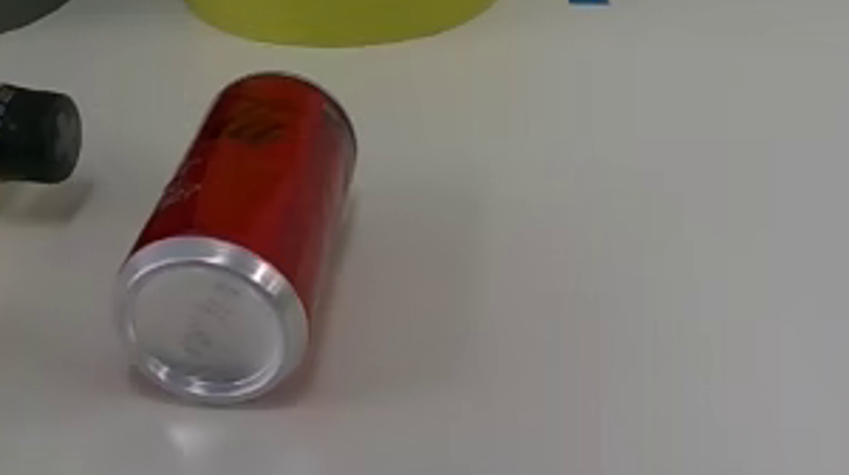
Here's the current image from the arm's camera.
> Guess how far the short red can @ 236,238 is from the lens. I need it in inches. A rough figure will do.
11 inches.
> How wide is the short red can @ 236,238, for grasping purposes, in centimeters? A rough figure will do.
5 centimeters.
